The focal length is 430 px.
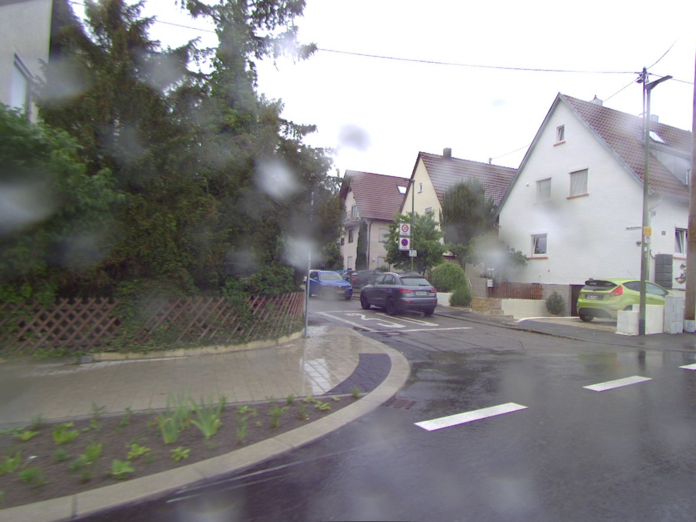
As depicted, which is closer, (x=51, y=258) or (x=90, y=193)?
(x=90, y=193)

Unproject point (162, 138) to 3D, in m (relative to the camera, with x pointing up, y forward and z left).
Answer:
(1.81, 6.81, 2.86)

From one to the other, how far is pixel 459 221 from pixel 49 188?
21757mm

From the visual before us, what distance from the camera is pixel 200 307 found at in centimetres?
761

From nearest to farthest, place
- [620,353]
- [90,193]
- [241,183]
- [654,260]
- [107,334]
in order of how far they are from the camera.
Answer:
[90,193]
[107,334]
[241,183]
[620,353]
[654,260]

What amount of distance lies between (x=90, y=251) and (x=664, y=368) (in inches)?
515

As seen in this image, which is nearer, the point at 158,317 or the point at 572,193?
the point at 158,317

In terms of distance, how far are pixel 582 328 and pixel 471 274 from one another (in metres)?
10.6

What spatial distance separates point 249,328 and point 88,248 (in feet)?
9.59

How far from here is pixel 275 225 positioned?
8313 millimetres

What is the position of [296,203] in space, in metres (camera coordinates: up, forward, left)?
(1.03, 8.07, 0.96)

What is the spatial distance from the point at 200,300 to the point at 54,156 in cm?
285

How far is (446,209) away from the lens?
25.6 metres

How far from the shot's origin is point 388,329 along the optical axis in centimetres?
1109

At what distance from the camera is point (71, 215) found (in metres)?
6.01

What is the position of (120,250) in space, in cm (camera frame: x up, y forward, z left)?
(15, 657, 337)

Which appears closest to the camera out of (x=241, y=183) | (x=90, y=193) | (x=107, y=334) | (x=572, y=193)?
(x=90, y=193)

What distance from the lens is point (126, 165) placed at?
6.64m

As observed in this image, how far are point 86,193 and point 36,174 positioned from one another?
71 cm

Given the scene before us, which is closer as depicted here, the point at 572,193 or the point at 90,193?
the point at 90,193

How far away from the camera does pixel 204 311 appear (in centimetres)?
727

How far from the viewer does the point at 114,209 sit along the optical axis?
6.47 metres

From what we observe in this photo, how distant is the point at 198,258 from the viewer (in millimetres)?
7252
